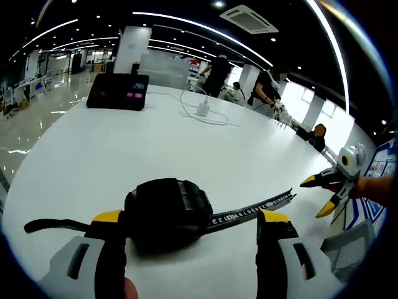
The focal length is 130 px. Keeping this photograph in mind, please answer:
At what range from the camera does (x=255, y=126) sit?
74.1 cm

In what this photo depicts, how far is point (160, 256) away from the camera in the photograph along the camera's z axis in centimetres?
11.4

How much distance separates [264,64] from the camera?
4514 mm

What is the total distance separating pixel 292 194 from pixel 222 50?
660.0cm

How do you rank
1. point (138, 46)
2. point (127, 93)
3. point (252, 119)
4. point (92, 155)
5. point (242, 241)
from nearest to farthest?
point (242, 241) < point (92, 155) < point (127, 93) < point (252, 119) < point (138, 46)

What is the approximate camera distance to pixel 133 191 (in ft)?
0.344

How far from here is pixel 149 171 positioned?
0.731ft

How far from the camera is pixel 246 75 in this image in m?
5.318

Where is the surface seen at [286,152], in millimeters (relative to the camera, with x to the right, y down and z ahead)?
(453, 3, 547)

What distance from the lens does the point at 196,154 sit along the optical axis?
0.307m

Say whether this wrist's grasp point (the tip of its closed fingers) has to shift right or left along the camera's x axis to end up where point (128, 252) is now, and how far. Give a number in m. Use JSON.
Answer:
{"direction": "left", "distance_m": 0.081}

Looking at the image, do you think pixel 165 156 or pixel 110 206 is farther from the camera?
pixel 165 156

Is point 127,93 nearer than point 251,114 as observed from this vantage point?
Yes

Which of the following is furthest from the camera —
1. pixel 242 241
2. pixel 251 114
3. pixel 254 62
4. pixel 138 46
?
pixel 254 62

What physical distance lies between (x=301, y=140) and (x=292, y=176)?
1.127m

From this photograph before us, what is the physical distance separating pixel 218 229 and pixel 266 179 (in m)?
0.209

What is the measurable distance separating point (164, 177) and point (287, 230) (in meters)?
0.199

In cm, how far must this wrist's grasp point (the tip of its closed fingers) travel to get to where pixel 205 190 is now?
11.0

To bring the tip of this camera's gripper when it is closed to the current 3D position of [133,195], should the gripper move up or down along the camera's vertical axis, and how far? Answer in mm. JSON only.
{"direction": "up", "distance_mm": 21}

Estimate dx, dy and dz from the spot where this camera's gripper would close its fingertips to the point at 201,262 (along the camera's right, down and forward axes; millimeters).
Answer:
(3, 76, 4)

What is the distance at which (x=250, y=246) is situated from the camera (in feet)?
0.487

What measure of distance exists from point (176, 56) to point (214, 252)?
713.7 centimetres

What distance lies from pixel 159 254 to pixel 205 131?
1.210ft

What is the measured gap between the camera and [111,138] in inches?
10.22

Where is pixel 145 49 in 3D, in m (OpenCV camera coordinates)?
(-1.816, -3.671, 3.425)

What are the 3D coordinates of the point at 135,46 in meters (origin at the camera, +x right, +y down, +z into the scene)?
(-2.135, -3.717, 3.171)
